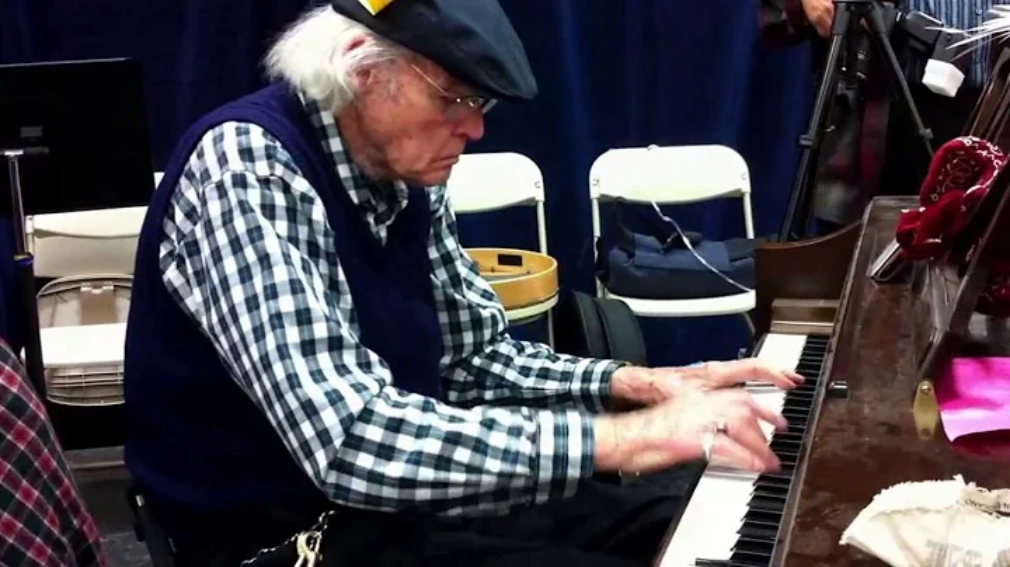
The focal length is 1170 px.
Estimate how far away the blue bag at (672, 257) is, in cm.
284.0
